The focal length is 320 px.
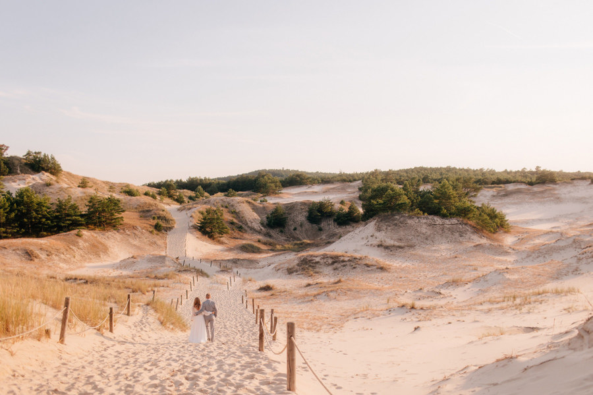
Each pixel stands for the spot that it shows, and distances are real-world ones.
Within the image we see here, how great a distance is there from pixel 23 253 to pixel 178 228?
61.9ft

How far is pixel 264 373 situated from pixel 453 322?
7.71 m

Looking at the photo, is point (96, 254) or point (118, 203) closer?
point (96, 254)

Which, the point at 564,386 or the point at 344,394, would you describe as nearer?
the point at 564,386

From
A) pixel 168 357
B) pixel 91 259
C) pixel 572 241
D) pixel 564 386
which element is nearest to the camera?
pixel 564 386

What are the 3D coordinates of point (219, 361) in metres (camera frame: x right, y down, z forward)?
(-1.64, 3.51, 6.77)

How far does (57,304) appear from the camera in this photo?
8.64m

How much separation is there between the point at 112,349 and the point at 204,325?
7.78ft

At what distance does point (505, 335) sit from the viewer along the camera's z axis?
25.6 ft

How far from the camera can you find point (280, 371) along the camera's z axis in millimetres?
6266

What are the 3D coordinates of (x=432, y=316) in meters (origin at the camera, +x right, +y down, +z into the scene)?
(5.30, 4.62, 12.30)

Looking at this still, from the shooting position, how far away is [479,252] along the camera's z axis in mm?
27375

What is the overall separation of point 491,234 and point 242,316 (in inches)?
1199

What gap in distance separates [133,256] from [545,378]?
32820 mm

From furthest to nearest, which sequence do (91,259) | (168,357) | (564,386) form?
(91,259)
(168,357)
(564,386)

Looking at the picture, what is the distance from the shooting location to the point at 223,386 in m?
5.36

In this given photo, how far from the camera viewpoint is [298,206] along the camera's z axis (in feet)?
182

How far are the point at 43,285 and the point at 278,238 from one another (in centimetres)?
4012

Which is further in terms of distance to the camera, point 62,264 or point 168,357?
point 62,264

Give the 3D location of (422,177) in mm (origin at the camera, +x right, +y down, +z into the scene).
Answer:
(30571, -4814, 77000)

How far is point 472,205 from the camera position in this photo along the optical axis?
34.7m

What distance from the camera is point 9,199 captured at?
31.3 metres

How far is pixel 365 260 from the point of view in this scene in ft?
84.4
